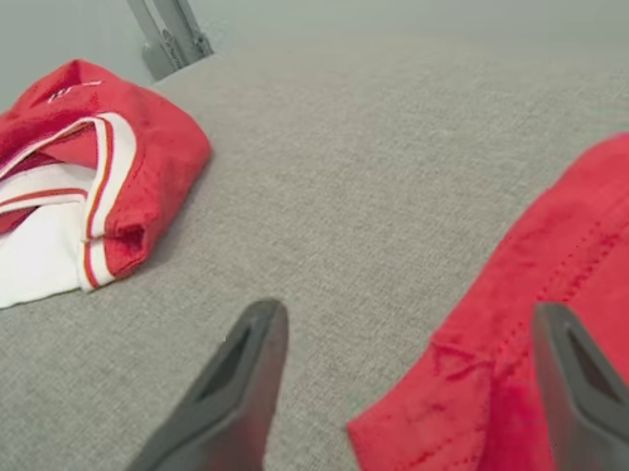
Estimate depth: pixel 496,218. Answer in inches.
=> Pixel 496,218 sits about 9.3 inches away.
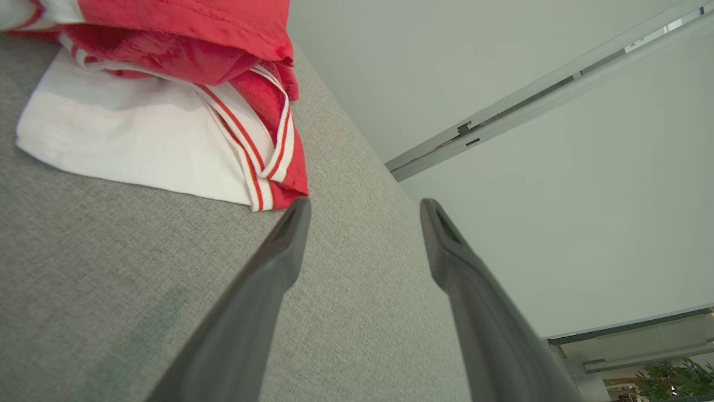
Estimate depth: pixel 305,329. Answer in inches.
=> Pixel 305,329 sits about 7.6 inches away.
